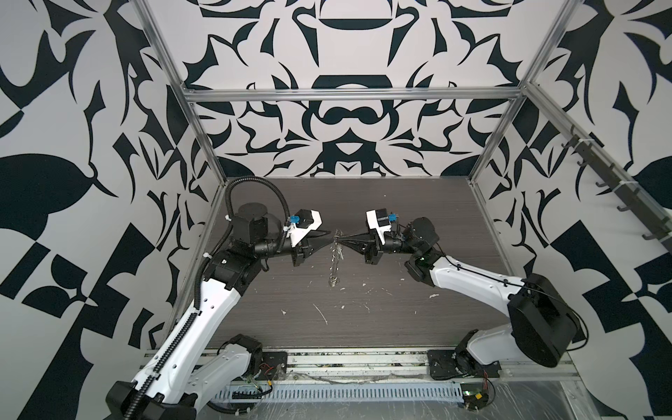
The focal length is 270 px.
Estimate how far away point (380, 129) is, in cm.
107.7
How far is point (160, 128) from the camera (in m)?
0.856
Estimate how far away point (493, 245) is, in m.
1.035
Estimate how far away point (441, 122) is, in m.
1.052
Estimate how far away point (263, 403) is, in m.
0.701
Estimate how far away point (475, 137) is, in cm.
111.1
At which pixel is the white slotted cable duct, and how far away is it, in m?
(404, 390), 0.725 m
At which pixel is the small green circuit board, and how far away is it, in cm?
(475, 396), 71.6 cm
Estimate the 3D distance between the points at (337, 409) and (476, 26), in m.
1.154
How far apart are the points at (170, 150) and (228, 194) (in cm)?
58.8
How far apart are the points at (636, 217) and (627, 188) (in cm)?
6.8
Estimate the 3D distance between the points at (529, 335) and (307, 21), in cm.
92.8
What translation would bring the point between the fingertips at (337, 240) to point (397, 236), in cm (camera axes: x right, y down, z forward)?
14.3, -1.2, -1.4
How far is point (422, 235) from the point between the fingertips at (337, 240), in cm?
19.8
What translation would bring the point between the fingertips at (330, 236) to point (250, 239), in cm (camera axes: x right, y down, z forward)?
-15.4, -0.9, -12.8
